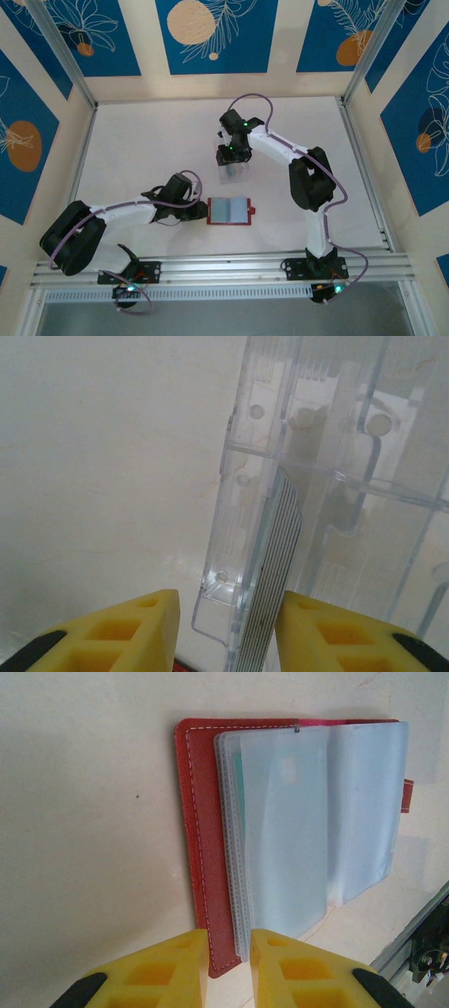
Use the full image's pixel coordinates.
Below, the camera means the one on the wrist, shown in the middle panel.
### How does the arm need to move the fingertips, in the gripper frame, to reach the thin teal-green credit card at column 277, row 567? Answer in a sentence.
The three-part move needed to put the fingertips on the thin teal-green credit card at column 277, row 567 is 1.5 centimetres right, 2.0 centimetres up and 0.5 centimetres back.

